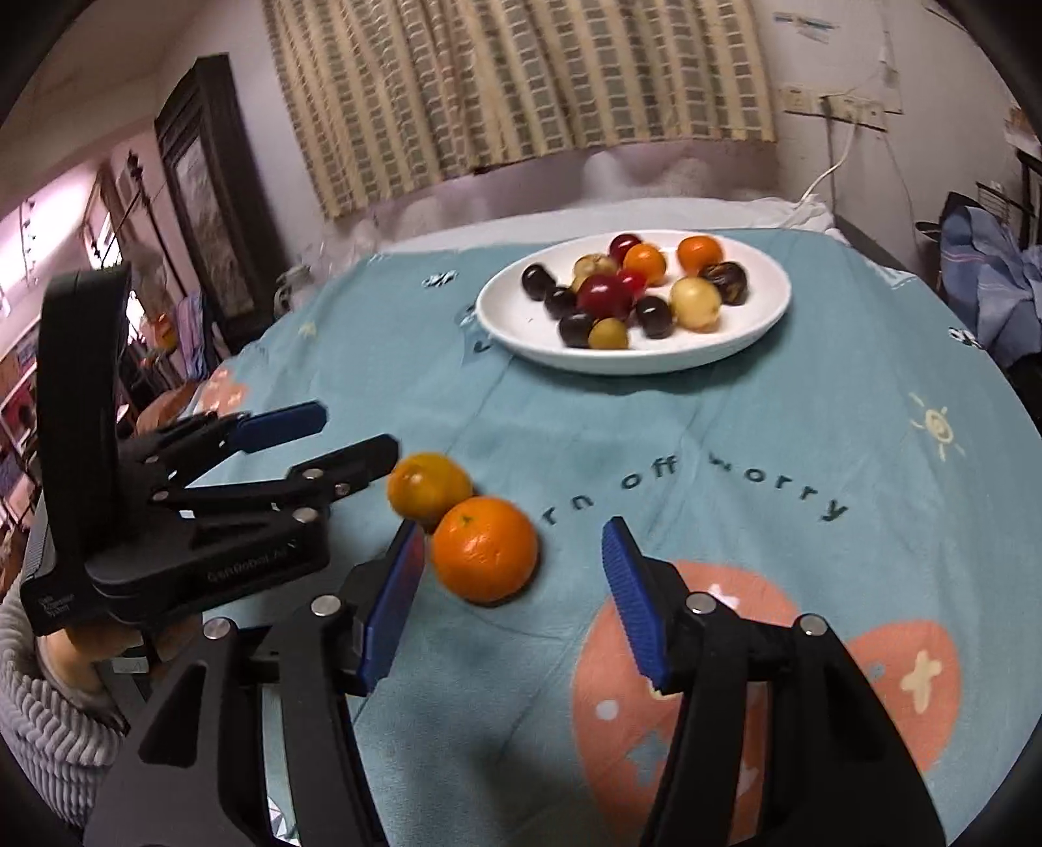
Width of the orange at pixel x=482, y=545 please. (in centimeters)
about 4.2 centimetres

I need to know which is nearer the camera, the dark fruit at pixel x=652, y=313 or the orange at pixel x=482, y=545.
the orange

What distance separates the plate from the camera in centimeters?
about 32.9 centimetres

